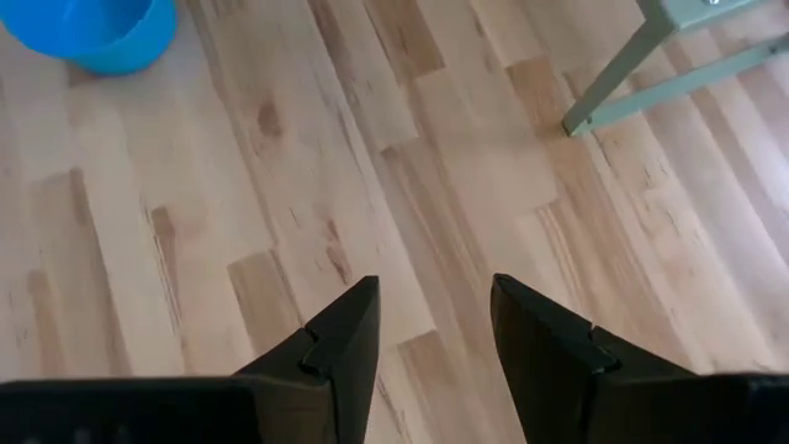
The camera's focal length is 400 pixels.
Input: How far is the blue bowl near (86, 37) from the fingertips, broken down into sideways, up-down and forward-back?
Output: left: 281 mm, up: 85 mm, forward: 277 mm
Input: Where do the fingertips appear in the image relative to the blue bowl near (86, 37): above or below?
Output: below
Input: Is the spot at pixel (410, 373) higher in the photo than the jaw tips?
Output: no
